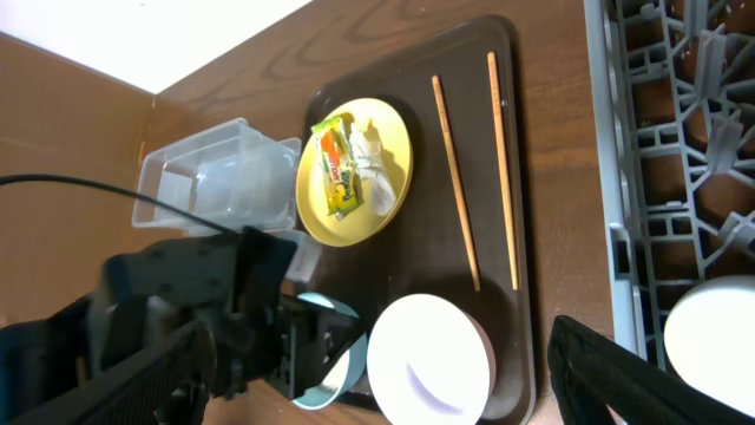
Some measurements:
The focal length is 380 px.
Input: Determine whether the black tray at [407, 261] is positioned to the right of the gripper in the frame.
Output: Yes
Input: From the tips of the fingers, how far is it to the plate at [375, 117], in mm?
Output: 400
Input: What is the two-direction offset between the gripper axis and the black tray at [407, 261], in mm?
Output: right by 34, then down by 148
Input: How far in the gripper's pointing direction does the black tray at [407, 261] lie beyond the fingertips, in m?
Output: 0.279
